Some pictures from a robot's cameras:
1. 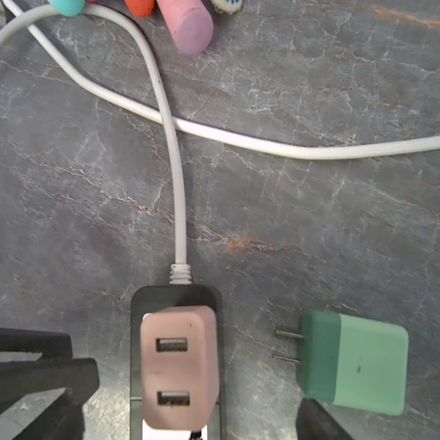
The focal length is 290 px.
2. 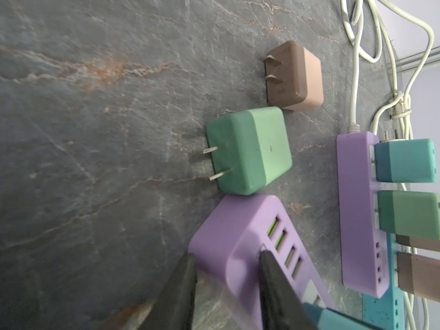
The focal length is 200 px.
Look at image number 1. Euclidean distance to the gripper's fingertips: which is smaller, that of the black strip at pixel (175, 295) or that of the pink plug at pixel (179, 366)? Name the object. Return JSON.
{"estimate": "pink plug"}
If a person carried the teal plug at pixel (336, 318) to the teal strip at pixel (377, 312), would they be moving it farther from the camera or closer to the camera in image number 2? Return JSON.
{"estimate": "farther"}
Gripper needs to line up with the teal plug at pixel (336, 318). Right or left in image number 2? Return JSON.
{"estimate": "right"}
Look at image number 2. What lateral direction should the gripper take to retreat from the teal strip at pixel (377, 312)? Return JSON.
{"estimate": "left"}
